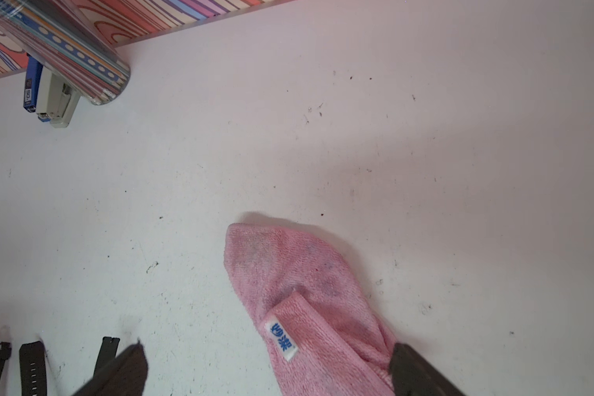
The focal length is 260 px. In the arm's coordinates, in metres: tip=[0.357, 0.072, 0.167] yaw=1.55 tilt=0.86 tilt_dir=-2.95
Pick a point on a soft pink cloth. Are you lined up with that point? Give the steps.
Soft pink cloth: at (314, 299)
Going straight down, the gripper lands at: (312, 337)
Error right in the picture ≈ 0.001 m
Error up in the picture ≈ 0.029 m
Picture right, in the arm's axes = (cos(yaw), sin(yaw)) = (cos(1.55), sin(1.55)) = (0.021, 1.000)
Picture up, in the arm's axes = (-sin(yaw), cos(yaw)) = (-1.000, 0.021)
Move = error right · picture right + error up · picture up = 0.001 · (0.021, 1.000) + 0.029 · (-1.000, 0.021) = (-0.029, 0.002) m
Goal = tip + move = (0.357, 0.072) + (-0.029, 0.002) = (0.328, 0.074) m
Distance to move = √((-0.029)² + 0.002²) = 0.029 m
Lined up (within 0.02 m)? 0.029 ≥ 0.02, so no
